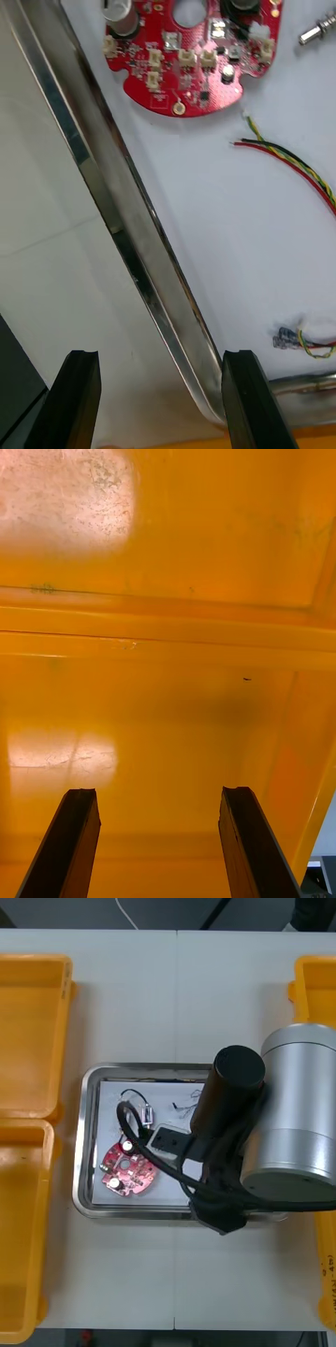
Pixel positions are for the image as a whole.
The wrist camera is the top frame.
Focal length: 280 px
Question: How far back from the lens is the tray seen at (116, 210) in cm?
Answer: It's roughly 16.1 cm from the lens.

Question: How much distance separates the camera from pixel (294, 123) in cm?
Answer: Estimated at 15.5 cm.

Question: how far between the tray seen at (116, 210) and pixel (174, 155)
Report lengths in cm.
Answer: My estimate is 5.1 cm.

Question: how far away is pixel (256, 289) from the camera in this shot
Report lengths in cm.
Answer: Pixel (256, 289) sits about 19.0 cm away.

